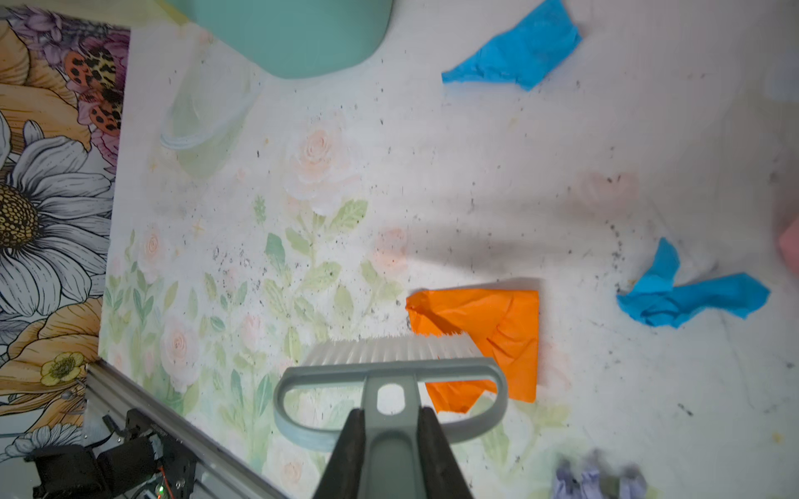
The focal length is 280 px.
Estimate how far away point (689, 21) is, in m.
0.183
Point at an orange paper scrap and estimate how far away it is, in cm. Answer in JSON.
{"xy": [495, 314], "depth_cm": 22.0}
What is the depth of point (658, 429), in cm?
18.2
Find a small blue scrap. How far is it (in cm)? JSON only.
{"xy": [522, 53], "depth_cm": 22.0}
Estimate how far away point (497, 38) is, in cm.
22.6
